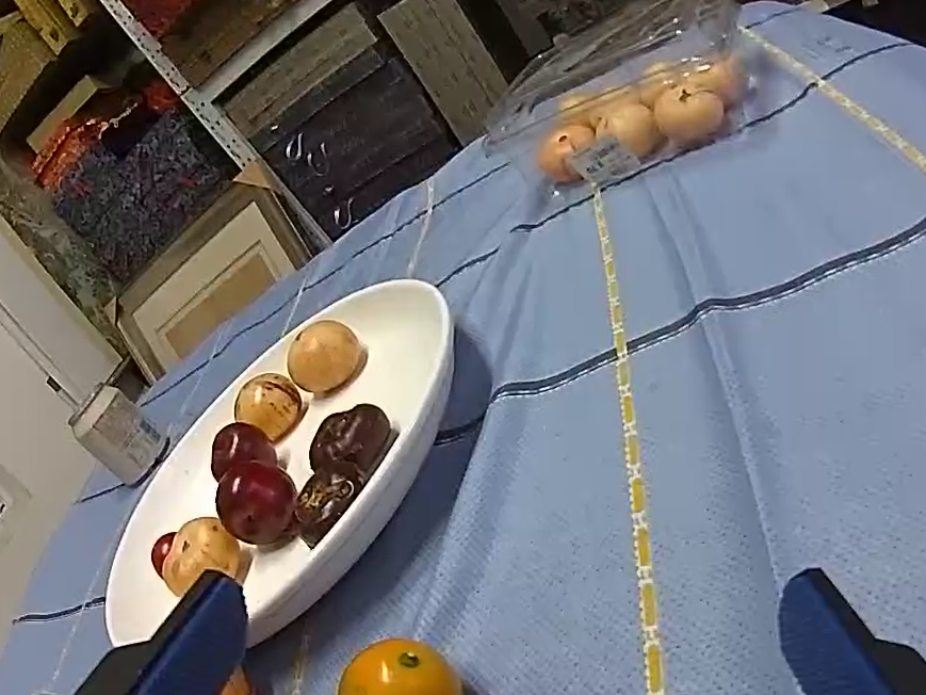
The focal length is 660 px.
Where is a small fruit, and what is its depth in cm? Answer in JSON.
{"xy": [328, 354], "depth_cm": 37.8}
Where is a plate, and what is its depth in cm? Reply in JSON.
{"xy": [400, 321], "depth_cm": 37.6}
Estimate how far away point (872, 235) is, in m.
0.225
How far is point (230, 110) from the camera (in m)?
1.308
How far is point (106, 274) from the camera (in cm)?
161.3
